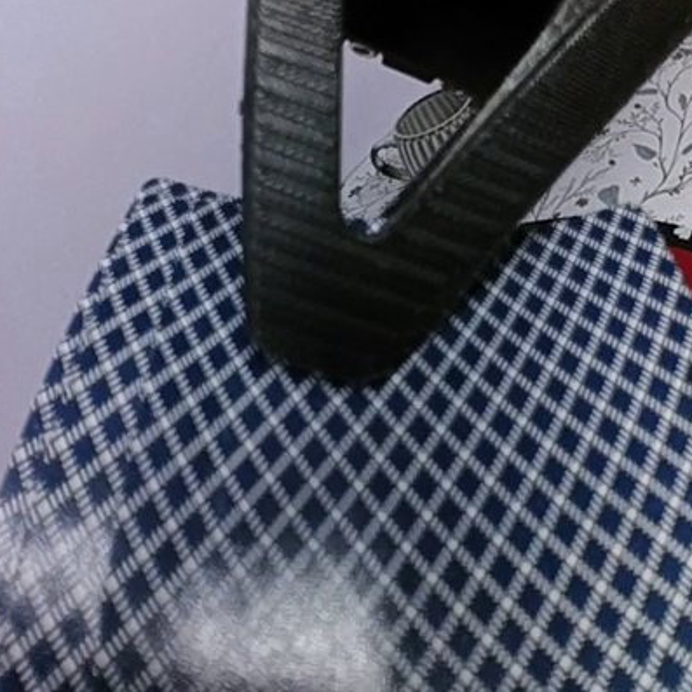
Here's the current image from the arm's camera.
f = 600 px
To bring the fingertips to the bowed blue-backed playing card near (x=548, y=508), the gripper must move eleven millimetres right, forty-seven millimetres up and twenty-eight millimetres back.
